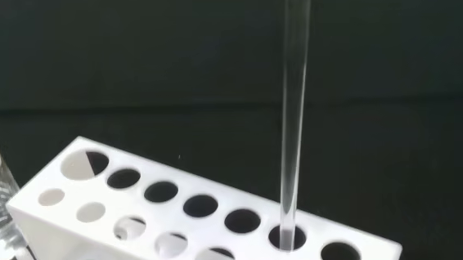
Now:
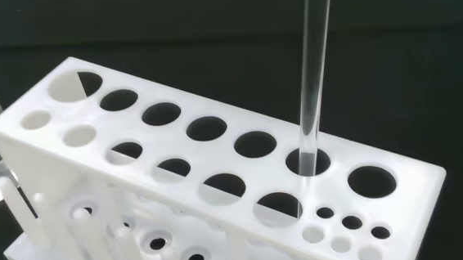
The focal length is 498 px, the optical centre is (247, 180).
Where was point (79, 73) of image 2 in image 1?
[88, 153]
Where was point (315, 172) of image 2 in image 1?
[293, 247]
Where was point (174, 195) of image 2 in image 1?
out of view
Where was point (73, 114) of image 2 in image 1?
[84, 192]
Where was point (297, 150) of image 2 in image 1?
[278, 226]
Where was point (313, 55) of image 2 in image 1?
[289, 167]
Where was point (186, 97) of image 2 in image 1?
[183, 176]
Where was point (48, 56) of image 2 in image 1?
[51, 119]
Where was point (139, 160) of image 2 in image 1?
[143, 236]
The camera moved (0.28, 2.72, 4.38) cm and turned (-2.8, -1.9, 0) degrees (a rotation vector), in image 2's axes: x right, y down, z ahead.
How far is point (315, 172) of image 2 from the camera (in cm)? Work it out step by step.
In image 1: (293, 247)
Lens distortion: small
With the camera's turn undone = (293, 247) rotated by (2.8, 1.9, 0) degrees = (309, 223)
Parallax in y = 223 - 172 = 51 px
Pixels from centre = 223 - 180 = 43 px
Depth = (focal length * move down - pixels from centre * move ahead) / parallax = (498 * 2.72 - 43 * 4.38) / 51 = (1354.56 - 188.34) / 51 = 1166.22 / 51 = 22.9 cm
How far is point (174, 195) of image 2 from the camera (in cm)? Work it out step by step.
In image 1: out of view, so can't triangulate
Estimated depth ≈ 22.9 cm
